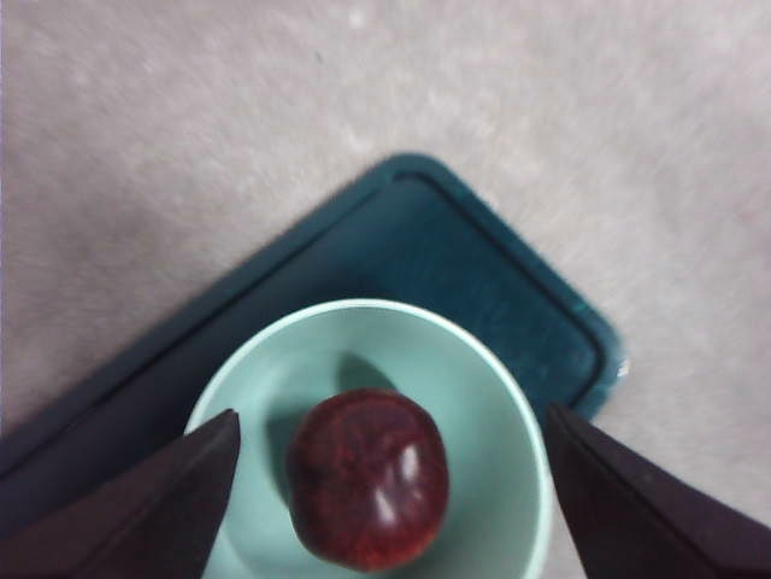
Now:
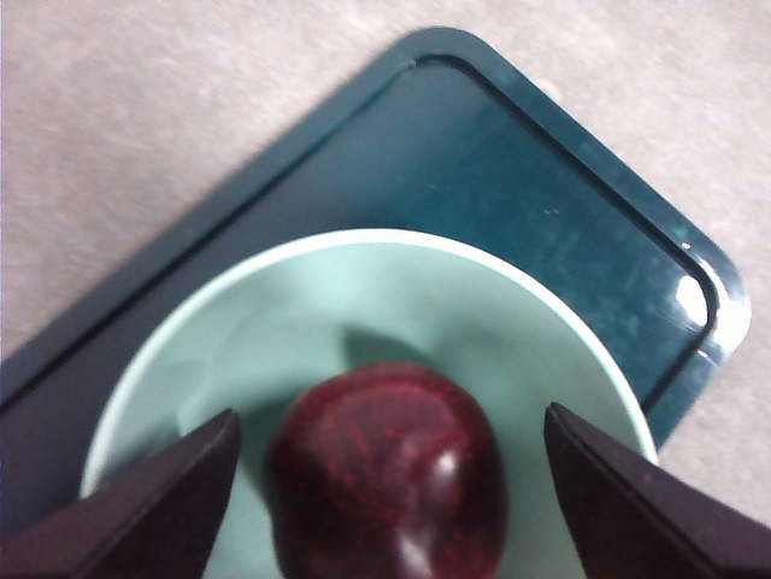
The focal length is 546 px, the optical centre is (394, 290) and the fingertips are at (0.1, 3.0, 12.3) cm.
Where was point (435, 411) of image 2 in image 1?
[405, 417]
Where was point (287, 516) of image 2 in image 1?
[304, 483]
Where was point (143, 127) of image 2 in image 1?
[195, 211]
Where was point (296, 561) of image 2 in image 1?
[311, 509]
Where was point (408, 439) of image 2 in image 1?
[387, 433]
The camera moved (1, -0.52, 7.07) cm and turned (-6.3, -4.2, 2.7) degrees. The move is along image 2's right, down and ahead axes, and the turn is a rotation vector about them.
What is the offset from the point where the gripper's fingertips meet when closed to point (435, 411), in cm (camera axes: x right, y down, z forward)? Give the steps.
Match in image 1: (405, 417)
Lens distortion: small
Without the rotation = (405, 417) rotated by (6.3, 4.2, -2.7) degrees = (449, 354)
Parallax in y = 354 − 411 = -57 px
Pixels from centre = 354 − 290 = 64 px
Depth = (focal length × move down − pixels from centre × move ahead) ÷ parallax = (546 × (-0.52) − 64 × 7.07) ÷ (-57) = (-283.92 − 452.48) ÷ (-57) = -736.4 ÷ (-57) = 12.9 cm
Right of the camera = (x − centre x) × depth ÷ focal length = (435 − 394) × 12.9 ÷ 546 = 1.0 cm
Down from the camera = (y − centre y) × depth ÷ focal length = (411 − 290) × 12.9 ÷ 546 = 2.9 cm
From the fingertips = (right, down, depth) − fingertips = (1.0, 2.9, 12.9) − (0.1, 3.0, 12.3) = (0.9, -0.1, 0.6) cm
Between the fingers? maybe
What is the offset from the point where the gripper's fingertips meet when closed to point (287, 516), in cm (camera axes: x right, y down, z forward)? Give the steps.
Match in image 1: (304, 483)
Lens distortion: small
Without the rotation = (304, 483) rotated by (6.3, 4.2, -2.7) degrees = (354, 419)
Parallax in y = 419 − 516 = -97 px
Pixels from centre = 419 − 290 = 129 px
Depth = (focal length × move down − pixels from centre × move ahead) ÷ parallax = (546 × (-0.52) − 129 × 7.07) ÷ (-97) = (-283.92 − 912.03) ÷ (-97) = -1195.95 ÷ (-97) = 12.3 cm
Right of the camera = (x − centre x) × depth ÷ focal length = (287 − 394) × 12.3 ÷ 546 = -2.4 cm
Down from the camera = (y − centre y) × depth ÷ focal length = (516 − 290) × 12.3 ÷ 546 = 5.1 cm
From the fingertips = (right, down, depth) − fingertips = (-2.4, 5.1, 12.3) − (0.1, 3.0, 12.3) = (-2.5, 2.1, 0.0) cm
Between the fingers? no
